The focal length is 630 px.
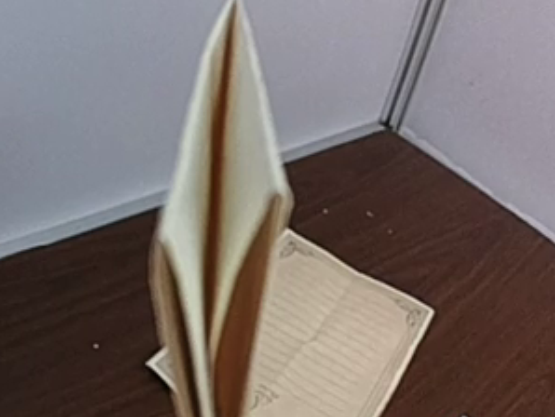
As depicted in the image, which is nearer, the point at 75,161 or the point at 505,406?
the point at 505,406

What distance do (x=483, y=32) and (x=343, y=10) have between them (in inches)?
9.53

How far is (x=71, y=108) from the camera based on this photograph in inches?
22.10

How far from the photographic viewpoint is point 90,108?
1.893ft

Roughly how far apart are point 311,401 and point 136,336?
16.2cm

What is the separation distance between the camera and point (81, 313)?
0.535m

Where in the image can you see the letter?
(222, 265)

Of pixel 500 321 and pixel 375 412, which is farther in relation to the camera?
pixel 500 321

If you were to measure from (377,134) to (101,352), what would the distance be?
1.901ft

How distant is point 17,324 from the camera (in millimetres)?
506

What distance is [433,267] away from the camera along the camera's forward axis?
0.712 meters

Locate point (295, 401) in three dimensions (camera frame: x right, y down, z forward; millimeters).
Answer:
(17, 163, 516)

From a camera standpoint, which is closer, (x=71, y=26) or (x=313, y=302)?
(x=71, y=26)

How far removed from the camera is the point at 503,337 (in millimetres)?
643

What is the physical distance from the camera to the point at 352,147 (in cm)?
89.4

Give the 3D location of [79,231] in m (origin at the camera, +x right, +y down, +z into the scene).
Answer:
(-0.203, 0.025, 0.621)

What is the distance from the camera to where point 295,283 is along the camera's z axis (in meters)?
0.633

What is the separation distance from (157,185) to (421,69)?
49.2 cm
